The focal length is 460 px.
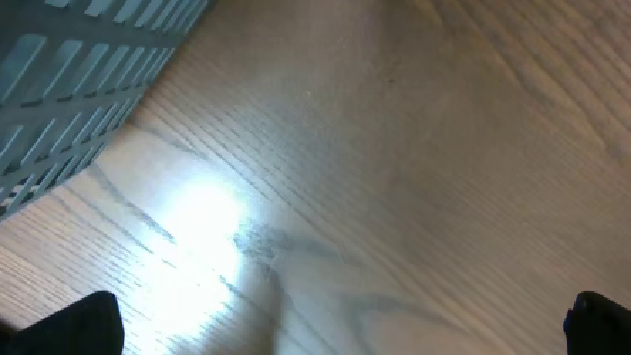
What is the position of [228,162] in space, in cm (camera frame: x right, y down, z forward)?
(-6.6, -1.2, 35.3)

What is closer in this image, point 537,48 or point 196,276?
point 537,48

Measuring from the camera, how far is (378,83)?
34.0 centimetres

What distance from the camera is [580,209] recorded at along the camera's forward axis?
0.356 meters

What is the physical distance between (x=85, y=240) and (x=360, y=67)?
24.9 cm

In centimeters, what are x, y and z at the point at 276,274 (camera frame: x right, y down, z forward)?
(-3.0, 7.6, 37.0)

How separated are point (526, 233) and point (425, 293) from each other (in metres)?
0.094

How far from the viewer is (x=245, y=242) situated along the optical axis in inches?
14.37

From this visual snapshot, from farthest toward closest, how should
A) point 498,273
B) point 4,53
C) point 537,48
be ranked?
point 498,273
point 537,48
point 4,53

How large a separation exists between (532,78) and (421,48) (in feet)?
0.289

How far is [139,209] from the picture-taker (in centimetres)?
36.1

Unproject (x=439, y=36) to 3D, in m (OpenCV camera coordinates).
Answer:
(0.092, -0.105, 0.332)

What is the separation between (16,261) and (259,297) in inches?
7.46

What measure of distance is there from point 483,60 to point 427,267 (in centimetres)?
16.7

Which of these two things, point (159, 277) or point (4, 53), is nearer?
point (4, 53)

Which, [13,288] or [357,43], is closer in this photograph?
[357,43]

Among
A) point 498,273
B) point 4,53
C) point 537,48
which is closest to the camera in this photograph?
point 4,53

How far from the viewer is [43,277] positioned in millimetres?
372

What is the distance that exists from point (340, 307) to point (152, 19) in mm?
258

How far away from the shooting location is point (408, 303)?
0.373 meters

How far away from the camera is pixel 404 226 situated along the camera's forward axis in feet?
1.185

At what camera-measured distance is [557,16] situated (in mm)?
328

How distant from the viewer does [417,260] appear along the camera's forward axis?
14.41 inches
